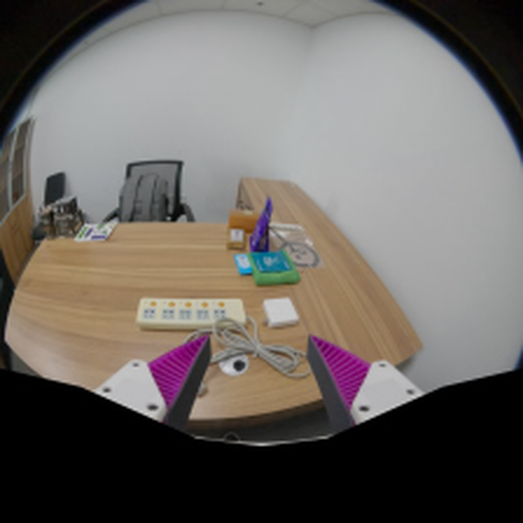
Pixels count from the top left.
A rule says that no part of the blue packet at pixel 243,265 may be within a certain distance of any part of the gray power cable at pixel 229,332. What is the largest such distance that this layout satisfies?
19.7 centimetres.

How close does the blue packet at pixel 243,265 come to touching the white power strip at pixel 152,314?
13.9 centimetres.

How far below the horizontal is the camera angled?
38°.

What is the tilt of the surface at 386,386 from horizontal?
40°.

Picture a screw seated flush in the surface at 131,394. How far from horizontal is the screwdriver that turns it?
53°.

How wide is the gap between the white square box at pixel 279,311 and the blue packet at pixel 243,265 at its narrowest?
12.5 centimetres.

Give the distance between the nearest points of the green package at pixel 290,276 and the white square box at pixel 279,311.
7.9 centimetres.

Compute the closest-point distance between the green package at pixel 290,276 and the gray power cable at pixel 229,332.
16.2 centimetres.

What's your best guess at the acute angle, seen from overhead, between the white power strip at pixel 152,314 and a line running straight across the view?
13°.

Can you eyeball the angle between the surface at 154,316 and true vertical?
87°.

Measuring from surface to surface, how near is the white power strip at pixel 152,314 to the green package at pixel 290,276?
11.4 centimetres.

